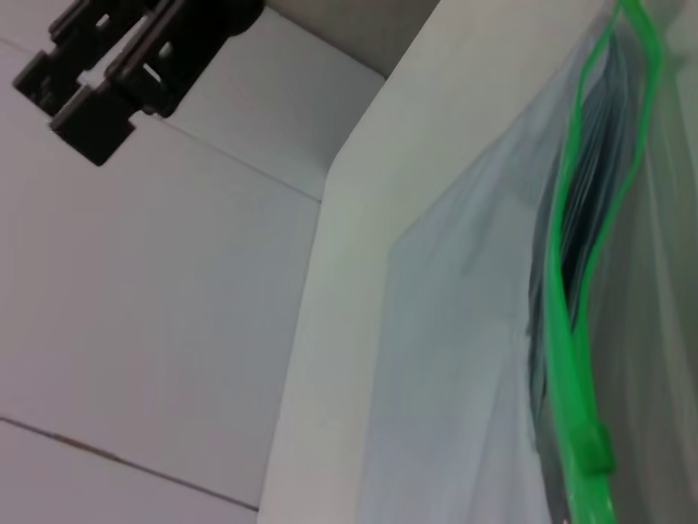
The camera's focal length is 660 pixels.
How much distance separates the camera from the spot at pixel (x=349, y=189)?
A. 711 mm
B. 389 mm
A
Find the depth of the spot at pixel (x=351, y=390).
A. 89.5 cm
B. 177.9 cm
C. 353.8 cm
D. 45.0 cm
D
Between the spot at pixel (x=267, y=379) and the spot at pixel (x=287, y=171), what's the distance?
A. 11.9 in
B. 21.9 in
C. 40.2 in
A
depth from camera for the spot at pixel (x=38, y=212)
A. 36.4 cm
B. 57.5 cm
B
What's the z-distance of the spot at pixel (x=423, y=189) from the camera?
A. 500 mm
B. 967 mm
A
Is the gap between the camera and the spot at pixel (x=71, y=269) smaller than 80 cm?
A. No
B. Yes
B
